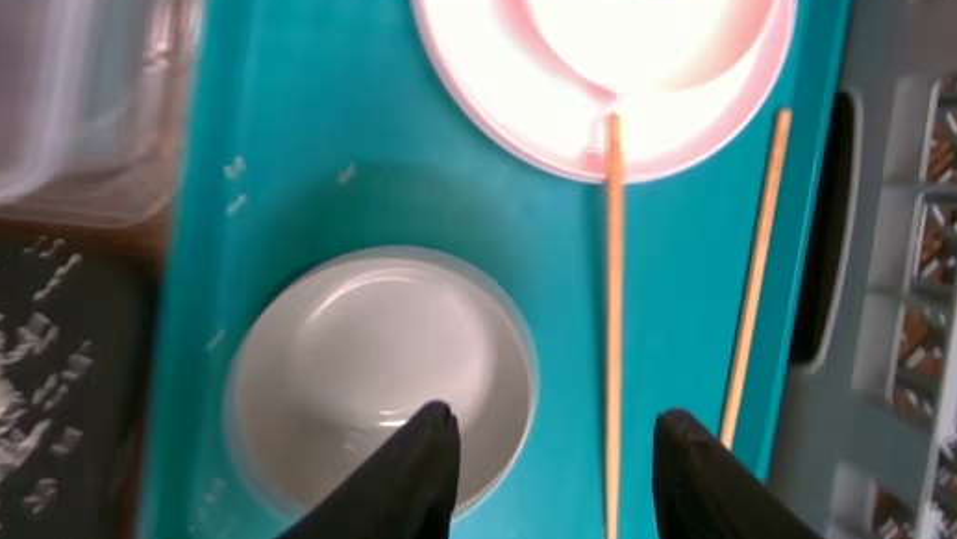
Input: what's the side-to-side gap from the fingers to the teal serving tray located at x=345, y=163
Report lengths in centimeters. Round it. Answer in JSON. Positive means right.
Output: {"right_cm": -10}
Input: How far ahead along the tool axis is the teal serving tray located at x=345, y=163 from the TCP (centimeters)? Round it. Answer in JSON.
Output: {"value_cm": 19}
